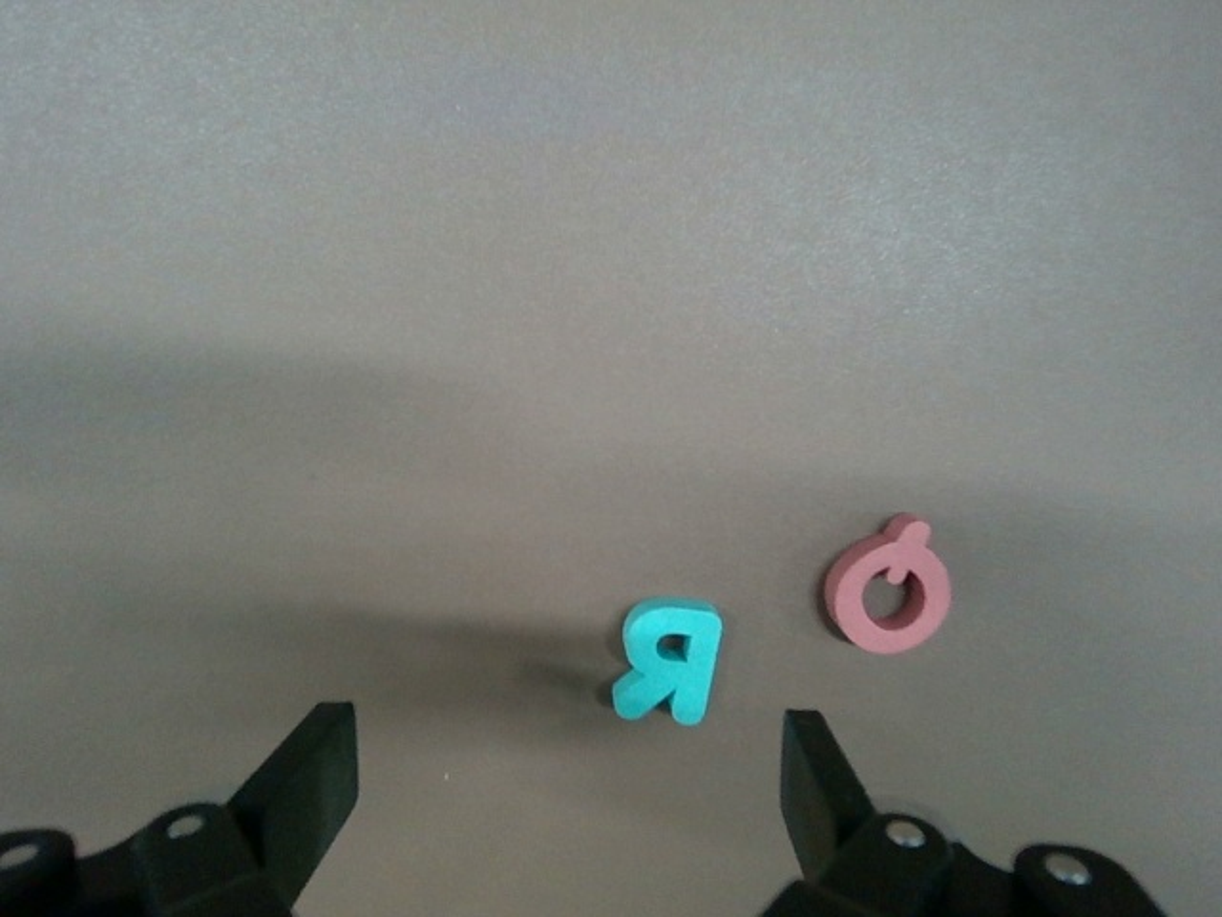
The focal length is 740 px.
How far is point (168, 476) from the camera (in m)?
0.19
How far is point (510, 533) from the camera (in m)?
0.20
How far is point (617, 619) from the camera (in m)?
0.20
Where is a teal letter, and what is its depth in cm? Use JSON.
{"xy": [669, 673], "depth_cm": 20.0}
